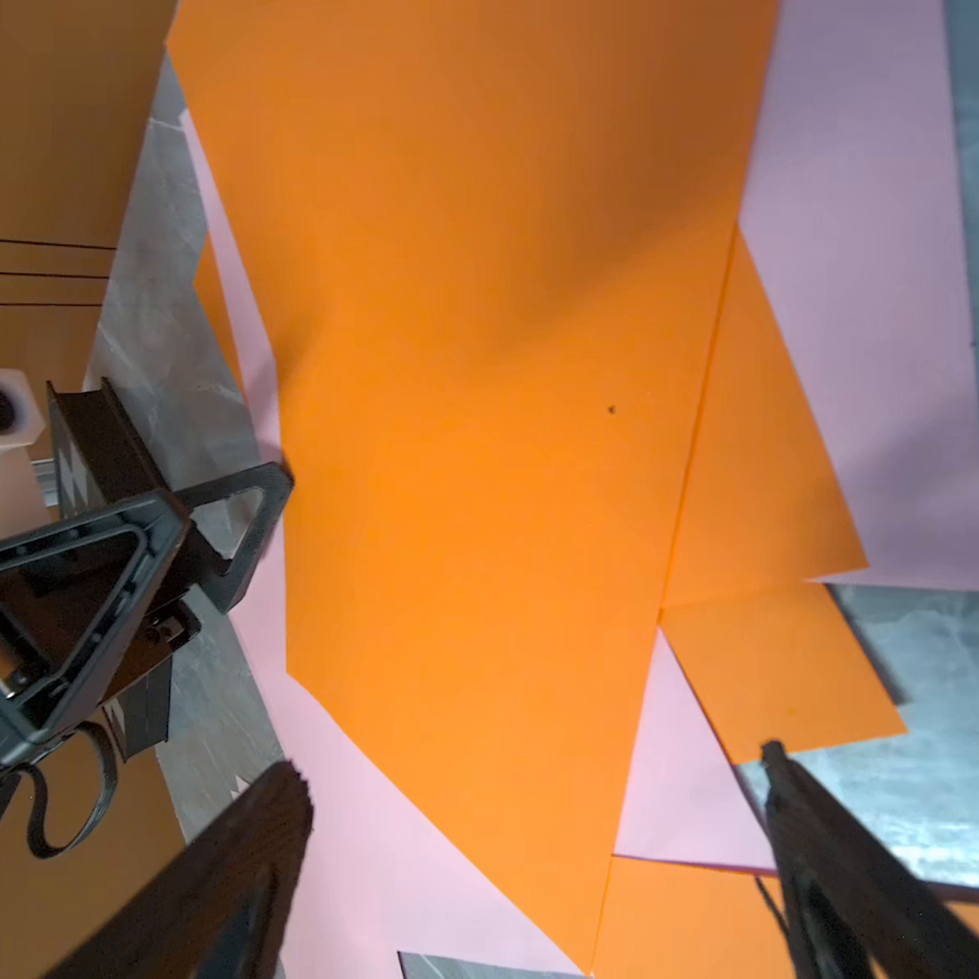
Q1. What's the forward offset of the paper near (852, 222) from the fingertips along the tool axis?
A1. Approx. 5.7 centimetres.

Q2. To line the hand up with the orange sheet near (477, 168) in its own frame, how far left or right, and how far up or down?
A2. The sideways and vertical offset from the gripper's axis to the orange sheet near (477, 168) is 1.9 centimetres left and 9.2 centimetres up.

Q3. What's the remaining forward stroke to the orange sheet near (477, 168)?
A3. Around 12.6 centimetres forward.

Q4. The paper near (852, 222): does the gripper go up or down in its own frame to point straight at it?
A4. To aim directly at the paper near (852, 222), the end effector must shift, in its own frame, up.

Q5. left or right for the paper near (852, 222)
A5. Right for the paper near (852, 222).

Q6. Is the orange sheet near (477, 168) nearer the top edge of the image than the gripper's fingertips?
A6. Yes.

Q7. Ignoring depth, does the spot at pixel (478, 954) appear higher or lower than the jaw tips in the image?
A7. In the image, the spot at pixel (478, 954) appears lower than the jaw tips.

